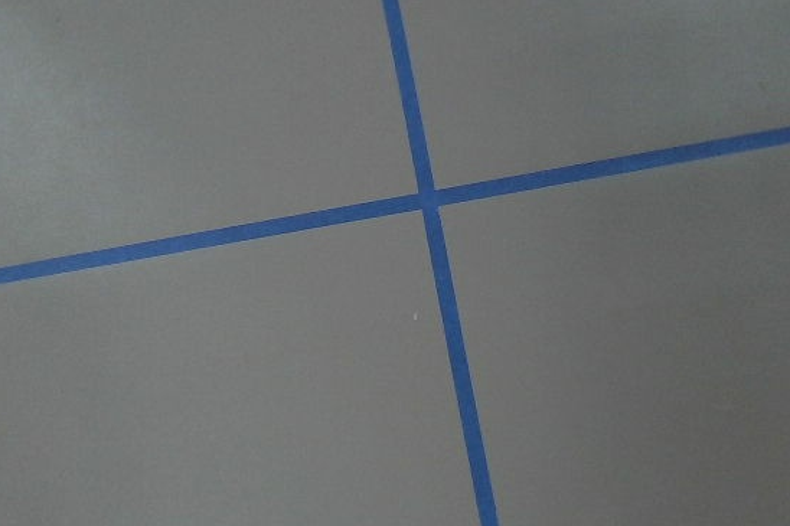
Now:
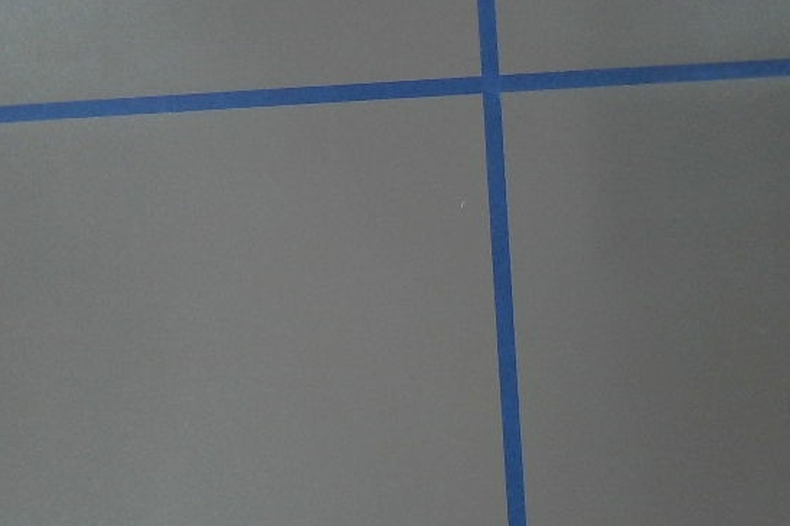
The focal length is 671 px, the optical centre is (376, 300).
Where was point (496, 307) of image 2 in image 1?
[460, 412]
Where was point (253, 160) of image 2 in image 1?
[212, 297]
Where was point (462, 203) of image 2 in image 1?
[414, 315]
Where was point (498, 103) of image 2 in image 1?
[437, 215]
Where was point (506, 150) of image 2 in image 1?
[451, 259]
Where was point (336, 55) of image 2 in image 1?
[281, 190]
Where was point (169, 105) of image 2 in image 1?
[130, 255]
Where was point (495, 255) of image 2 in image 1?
[452, 361]
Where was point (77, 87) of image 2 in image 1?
[43, 247]
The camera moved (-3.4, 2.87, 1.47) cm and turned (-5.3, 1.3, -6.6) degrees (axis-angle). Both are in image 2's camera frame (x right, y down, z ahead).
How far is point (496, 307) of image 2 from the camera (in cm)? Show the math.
In image 1: (460, 412)
Lens distortion: small
Corrected for the turn = (460, 412) rotated by (5.3, -1.3, 6.6) degrees = (434, 357)
Parallax in x = 434 - 496 = -62 px
Pixels from centre = 434 - 376 = 58 px
Depth = (focal length * move right - pixels from centre * move ahead) / parallax = (671 * (-3.4) - 58 * 1.47) / (-62) = (-2281.4 - 85.26) / (-62) = -2366.66 / (-62) = 38.2 cm
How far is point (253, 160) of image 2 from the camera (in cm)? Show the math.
In image 1: (212, 297)
Lens distortion: small
Corrected for the turn = (212, 297) rotated by (5.3, -1.3, 6.6) degrees = (200, 215)
Parallax in y = 215 - 160 = 55 px
Pixels from centre = 215 - 300 = -85 px
Depth = (focal length * move down - pixels from centre * move ahead) / parallax = (671 * 2.87 - (-85) * 1.47) / 55 = (1925.77 - (-124.95)) / 55 = 2050.72 / 55 = 37.3 cm
